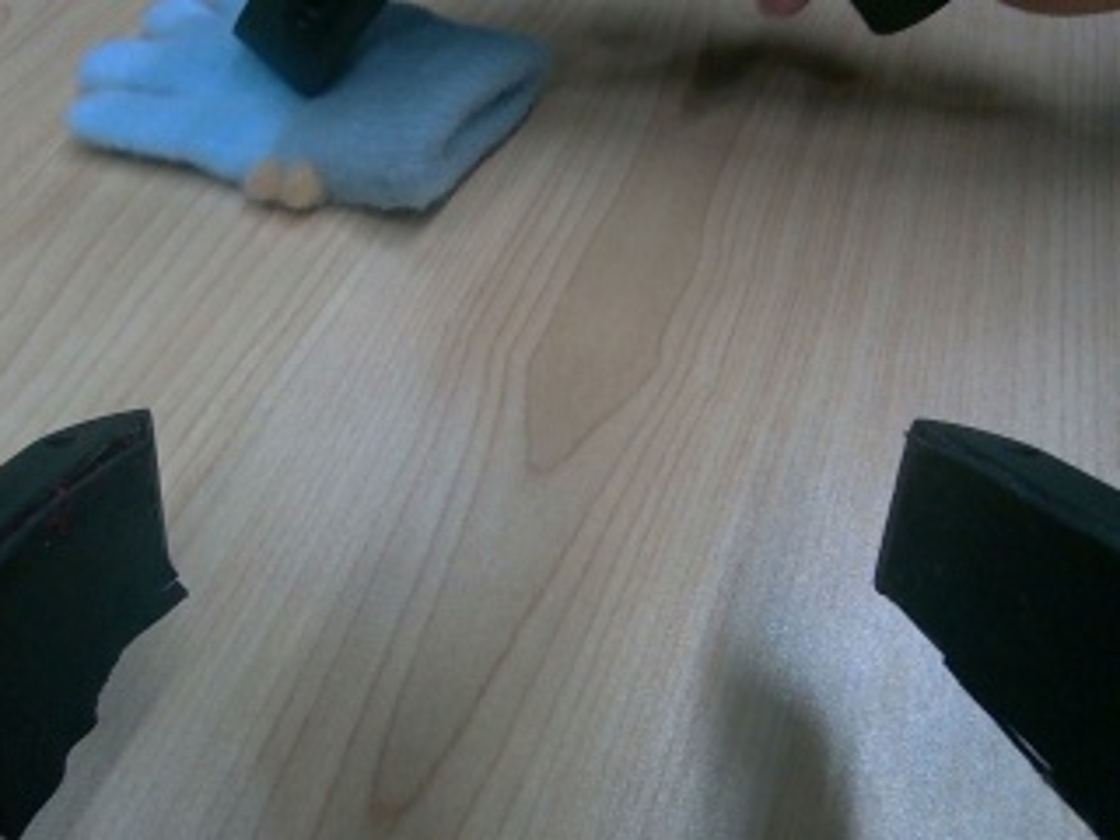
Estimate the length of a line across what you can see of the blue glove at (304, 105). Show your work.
Actual span ≈ 11.9 cm
Endpoints: (75, 101), (526, 109)
Span in the image = √((526 − 75)² + (109 − 101)²) = 451 px
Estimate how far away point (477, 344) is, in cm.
14.9
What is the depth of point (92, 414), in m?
0.146
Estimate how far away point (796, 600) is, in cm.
11.5
